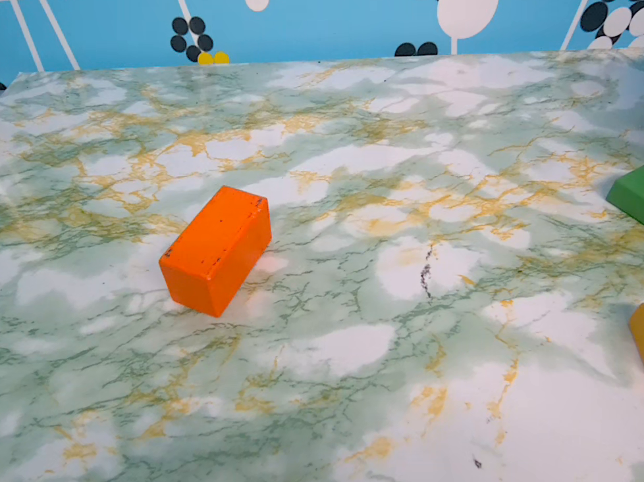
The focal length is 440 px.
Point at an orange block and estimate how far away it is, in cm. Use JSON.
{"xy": [209, 262], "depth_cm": 20.6}
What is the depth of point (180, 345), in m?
0.214
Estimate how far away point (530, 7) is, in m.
0.407
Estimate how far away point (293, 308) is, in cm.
22.7
